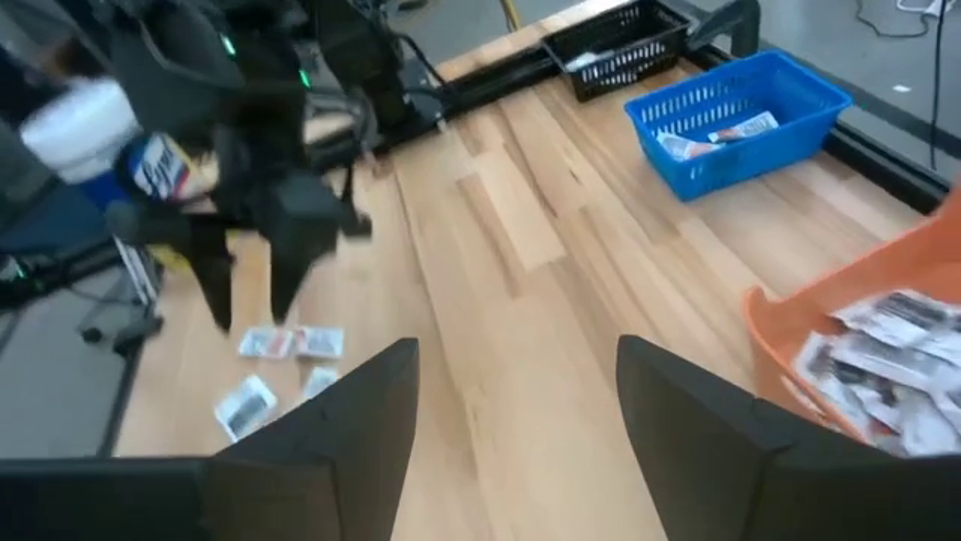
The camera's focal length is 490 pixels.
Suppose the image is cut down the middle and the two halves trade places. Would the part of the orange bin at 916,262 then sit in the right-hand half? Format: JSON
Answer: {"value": "no"}
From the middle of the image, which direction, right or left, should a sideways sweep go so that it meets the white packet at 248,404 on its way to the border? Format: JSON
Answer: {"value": "left"}
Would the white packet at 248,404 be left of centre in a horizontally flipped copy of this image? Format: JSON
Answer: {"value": "no"}
